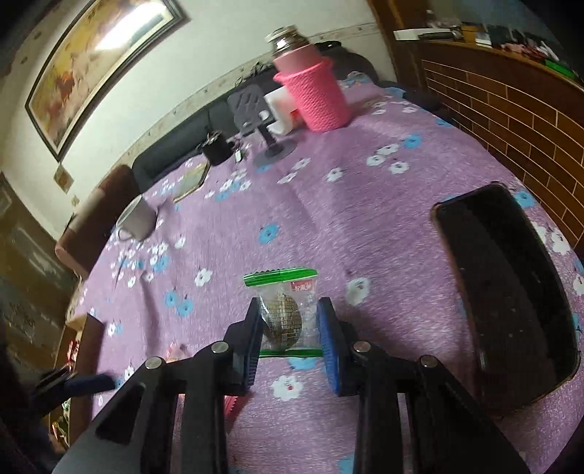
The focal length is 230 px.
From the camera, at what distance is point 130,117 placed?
1.247 meters

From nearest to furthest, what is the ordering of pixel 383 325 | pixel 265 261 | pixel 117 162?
1. pixel 383 325
2. pixel 265 261
3. pixel 117 162

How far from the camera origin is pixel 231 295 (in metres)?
0.197

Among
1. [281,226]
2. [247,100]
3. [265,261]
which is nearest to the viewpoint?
[265,261]

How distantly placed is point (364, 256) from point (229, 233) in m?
0.162

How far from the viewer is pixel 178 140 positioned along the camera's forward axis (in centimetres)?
127.7

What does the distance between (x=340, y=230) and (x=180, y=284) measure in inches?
7.49

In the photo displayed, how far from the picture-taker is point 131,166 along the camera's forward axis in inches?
61.06

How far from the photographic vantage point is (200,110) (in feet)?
4.052

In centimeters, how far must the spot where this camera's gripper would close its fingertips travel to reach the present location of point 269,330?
2.5

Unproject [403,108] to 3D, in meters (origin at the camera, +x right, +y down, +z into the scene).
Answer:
(0.173, -0.209, 0.265)

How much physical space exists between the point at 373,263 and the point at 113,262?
1.796ft

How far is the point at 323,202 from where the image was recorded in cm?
21.9

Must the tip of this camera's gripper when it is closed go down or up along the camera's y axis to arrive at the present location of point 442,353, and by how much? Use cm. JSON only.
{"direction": "down", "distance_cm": 2.6}

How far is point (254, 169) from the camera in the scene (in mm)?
345

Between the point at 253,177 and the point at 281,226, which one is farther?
the point at 253,177

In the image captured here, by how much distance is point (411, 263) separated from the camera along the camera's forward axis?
142 millimetres

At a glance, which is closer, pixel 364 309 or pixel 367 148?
pixel 364 309

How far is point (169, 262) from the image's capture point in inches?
10.89

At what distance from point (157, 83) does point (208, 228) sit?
5.513 ft

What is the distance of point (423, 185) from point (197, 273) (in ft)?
0.830

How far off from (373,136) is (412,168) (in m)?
0.091

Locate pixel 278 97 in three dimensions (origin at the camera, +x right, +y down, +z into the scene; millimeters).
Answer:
(-21, -243, 310)

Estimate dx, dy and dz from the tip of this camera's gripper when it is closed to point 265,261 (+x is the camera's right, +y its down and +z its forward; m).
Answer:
(-0.025, -0.021, 0.076)

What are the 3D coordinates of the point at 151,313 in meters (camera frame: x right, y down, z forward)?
(-0.170, 0.084, 0.225)

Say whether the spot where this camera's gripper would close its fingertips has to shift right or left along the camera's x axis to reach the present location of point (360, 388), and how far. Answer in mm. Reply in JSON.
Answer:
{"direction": "right", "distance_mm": 23}

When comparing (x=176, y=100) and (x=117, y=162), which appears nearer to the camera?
(x=176, y=100)
